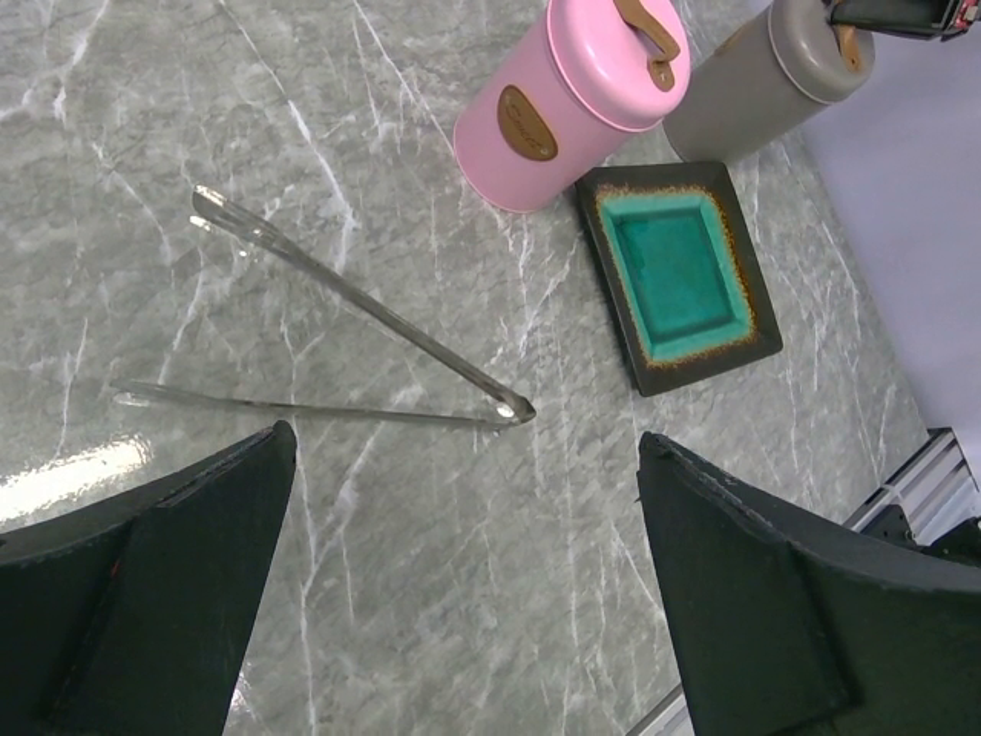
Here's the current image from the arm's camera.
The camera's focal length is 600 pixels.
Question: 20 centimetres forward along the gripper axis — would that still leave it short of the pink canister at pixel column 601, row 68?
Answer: yes

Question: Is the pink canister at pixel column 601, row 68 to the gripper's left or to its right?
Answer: right

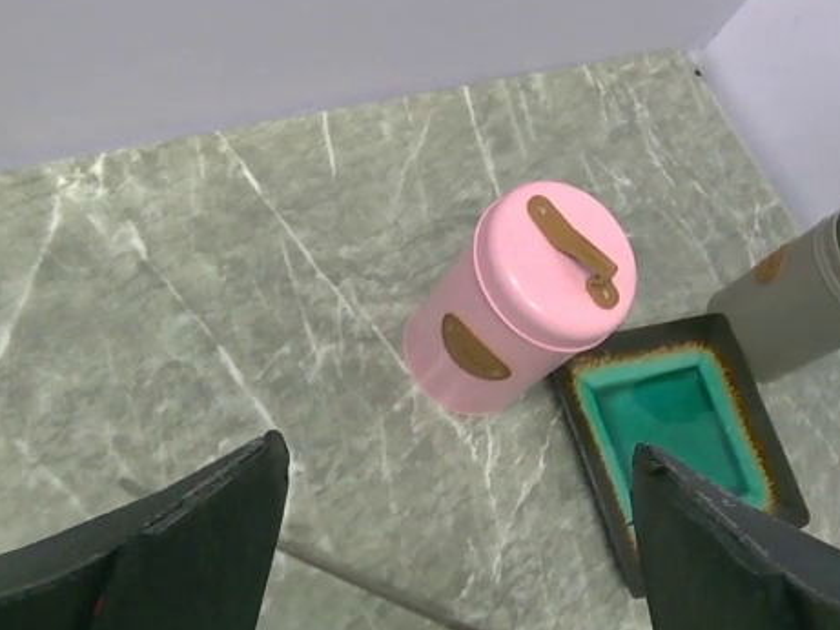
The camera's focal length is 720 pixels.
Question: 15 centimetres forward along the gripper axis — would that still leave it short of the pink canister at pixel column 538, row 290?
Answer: yes

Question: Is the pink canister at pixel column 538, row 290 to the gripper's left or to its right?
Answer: right

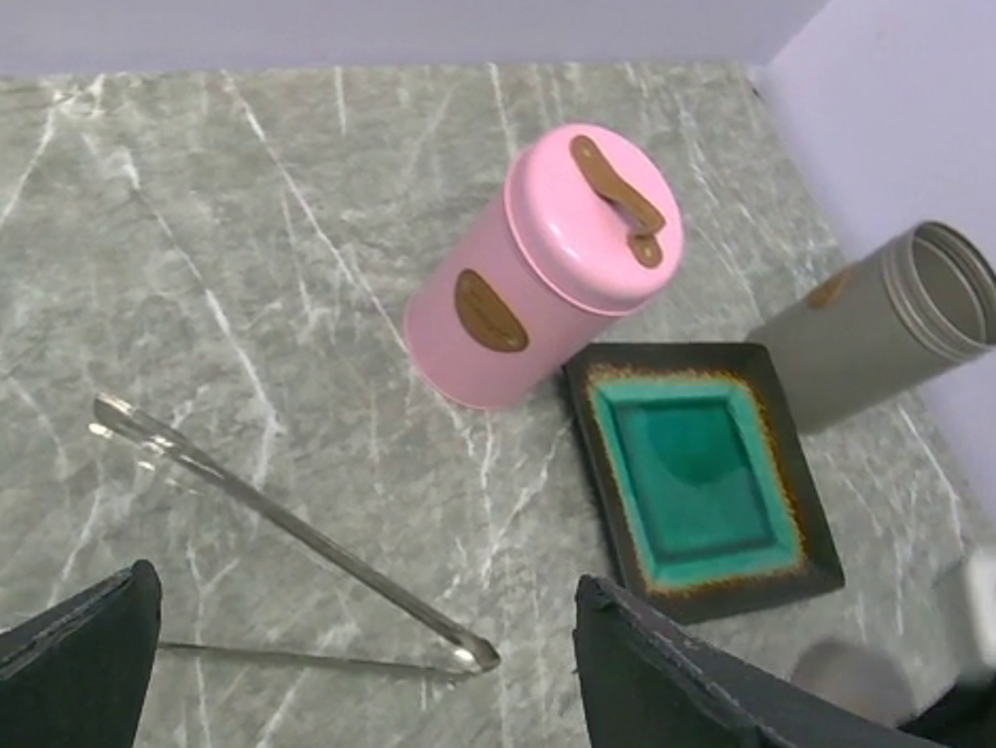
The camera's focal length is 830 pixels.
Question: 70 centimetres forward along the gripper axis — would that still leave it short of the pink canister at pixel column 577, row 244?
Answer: no

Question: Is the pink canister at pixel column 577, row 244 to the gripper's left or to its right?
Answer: right

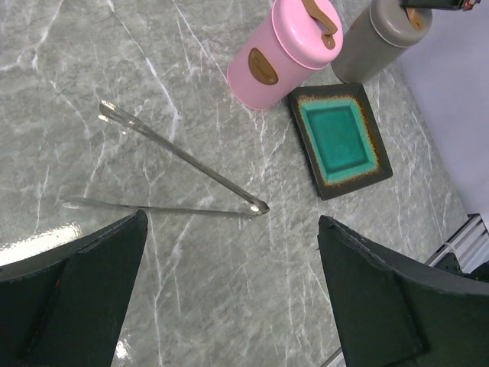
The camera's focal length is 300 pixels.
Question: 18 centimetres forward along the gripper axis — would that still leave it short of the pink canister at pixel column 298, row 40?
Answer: yes

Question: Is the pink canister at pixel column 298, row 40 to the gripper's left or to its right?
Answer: right

